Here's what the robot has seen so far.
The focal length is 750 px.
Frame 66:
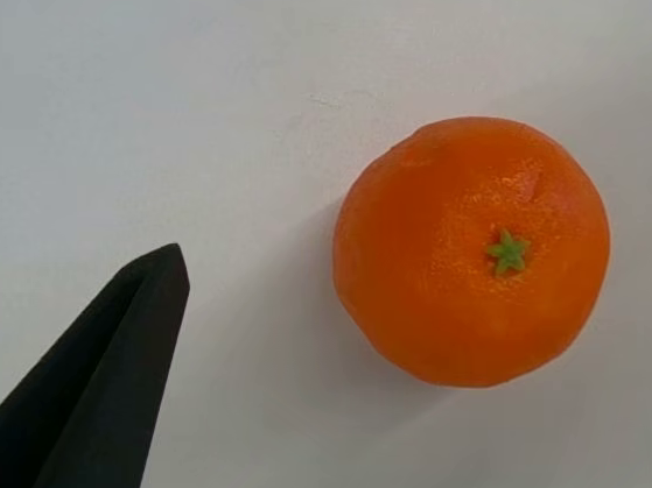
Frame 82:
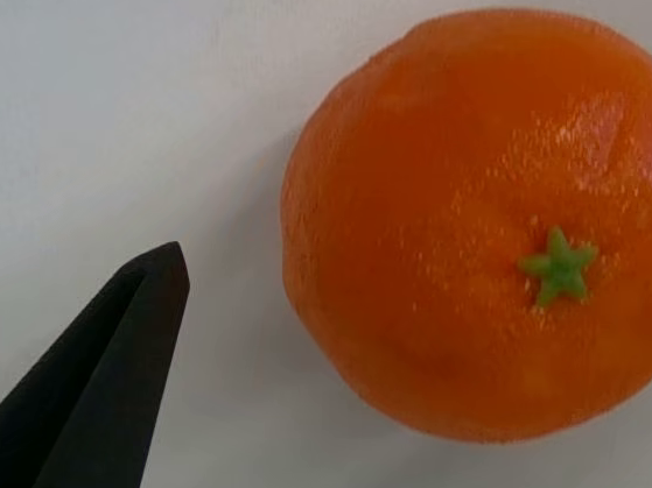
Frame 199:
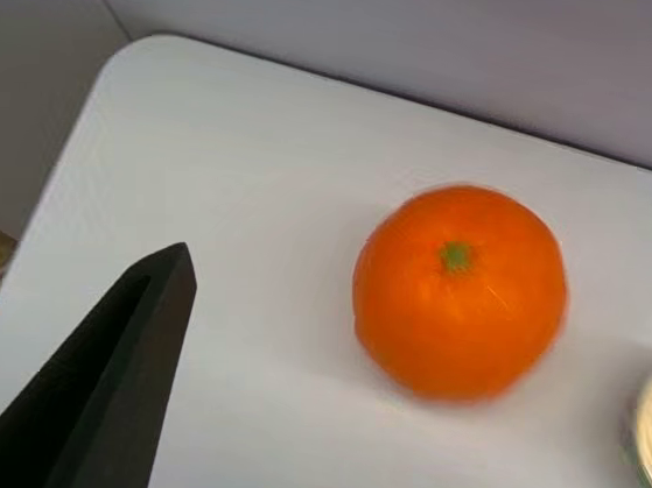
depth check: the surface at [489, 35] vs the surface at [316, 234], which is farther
the surface at [316, 234]
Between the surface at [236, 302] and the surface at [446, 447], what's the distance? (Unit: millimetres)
104 millimeters
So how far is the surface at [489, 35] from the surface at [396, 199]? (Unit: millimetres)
80 millimeters
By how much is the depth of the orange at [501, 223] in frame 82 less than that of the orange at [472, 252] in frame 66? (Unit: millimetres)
79 millimeters
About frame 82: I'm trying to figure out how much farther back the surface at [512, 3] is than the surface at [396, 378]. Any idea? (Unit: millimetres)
53 millimeters
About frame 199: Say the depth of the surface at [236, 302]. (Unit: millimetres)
316 millimeters
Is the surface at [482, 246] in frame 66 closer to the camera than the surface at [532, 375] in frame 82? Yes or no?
no
